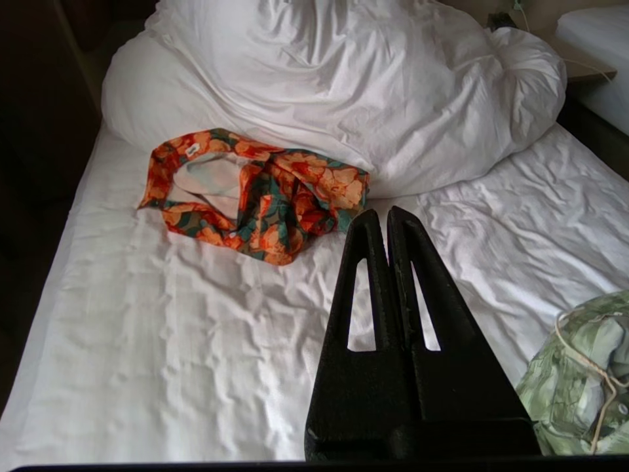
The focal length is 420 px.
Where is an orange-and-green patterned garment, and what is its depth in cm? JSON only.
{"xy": [303, 189], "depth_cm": 75.2}
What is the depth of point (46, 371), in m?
0.605
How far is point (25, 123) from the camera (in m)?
1.537
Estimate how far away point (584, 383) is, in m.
0.523
